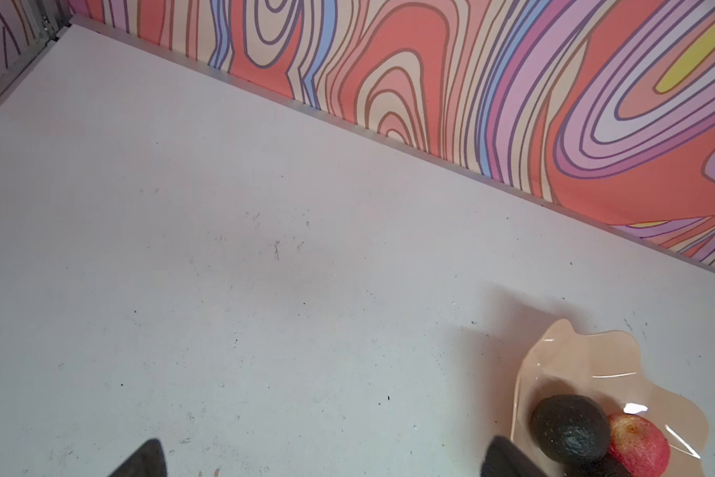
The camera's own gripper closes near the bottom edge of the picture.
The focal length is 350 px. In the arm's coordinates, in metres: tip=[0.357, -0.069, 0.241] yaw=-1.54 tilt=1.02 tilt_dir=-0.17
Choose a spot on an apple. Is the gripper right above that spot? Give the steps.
Apple: pixel (639, 444)
Spot straight below the gripper: (230, 476)
Offset right in the picture: about 0.373 m
Offset up in the picture: about 0.020 m
Picture right, in the arm's axes = (cos(yaw), sin(yaw)) = (cos(-1.54), sin(-1.54)) = (0.031, -1.000)
Picture up, in the arm's axes = (-sin(yaw), cos(yaw)) = (1.000, 0.031)
Move = offset right * picture right + offset up * picture up = 0.373 * (0.031, -1.000) + 0.020 * (1.000, 0.031) = (0.032, -0.372) m
New position = tip + move = (0.357, -0.069) + (0.032, -0.372) = (0.389, -0.441) m
Distance to move = sqrt(0.032^2 + (-0.372)^2) = 0.373 m
Lined up (within 0.02 m)? 0.373 >= 0.02, so no
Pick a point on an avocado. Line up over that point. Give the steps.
Avocado: pixel (569, 425)
Spot straight below the gripper: (230, 476)
Offset right in the picture: about 0.295 m
Offset up in the picture: about 0.034 m
Picture right, in the arm's axes = (cos(yaw), sin(yaw)) = (cos(-1.54), sin(-1.54)) = (0.031, -1.000)
Picture up, in the arm's axes = (-sin(yaw), cos(yaw)) = (1.000, 0.031)
Move = offset right * picture right + offset up * picture up = 0.295 * (0.031, -1.000) + 0.034 * (1.000, 0.031) = (0.043, -0.294) m
New position = tip + move = (0.357, -0.069) + (0.043, -0.294) = (0.400, -0.363) m
Distance to move = sqrt(0.043^2 + (-0.294)^2) = 0.297 m
Already lined up (within 0.02 m)? 0.297 >= 0.02, so no
